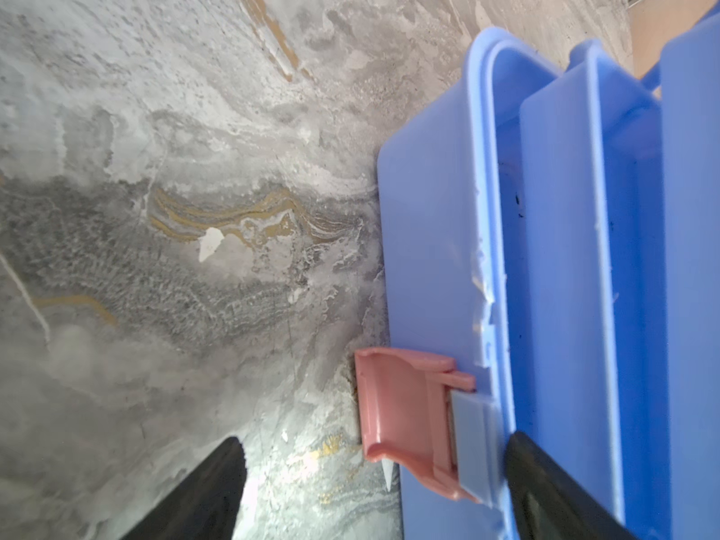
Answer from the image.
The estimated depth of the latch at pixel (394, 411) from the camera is 132 mm.
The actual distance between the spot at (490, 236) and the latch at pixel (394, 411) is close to 82 mm.
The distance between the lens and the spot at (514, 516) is 86 mm.
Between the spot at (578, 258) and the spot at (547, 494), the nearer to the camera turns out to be the spot at (547, 494).
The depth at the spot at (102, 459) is 97 mm.
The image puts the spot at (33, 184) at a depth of 95 mm.
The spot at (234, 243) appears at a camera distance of 123 mm.
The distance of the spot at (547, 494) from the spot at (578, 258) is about 65 mm.
